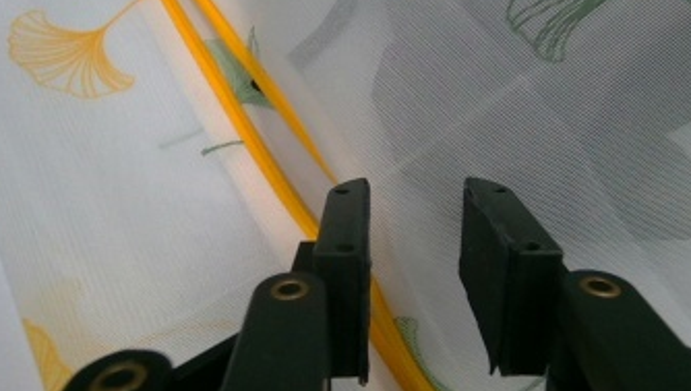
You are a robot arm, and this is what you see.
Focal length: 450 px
1. What is the depth value of the point at (199, 245)? I need it in cm.
14.4 cm
2. Which sits closer to the camera, the point at (567, 383) or the point at (34, 166), in this frame?
The point at (567, 383)
3. Tell me if the point at (435, 352) is beyond 20 cm from the camera. (Y/N)
N
4. How far back from the lens is the point at (147, 67)? I need it in cm.
17.3 cm
5. In this image, is the point at (238, 174) over 30 cm away from the camera? (Y/N)
N
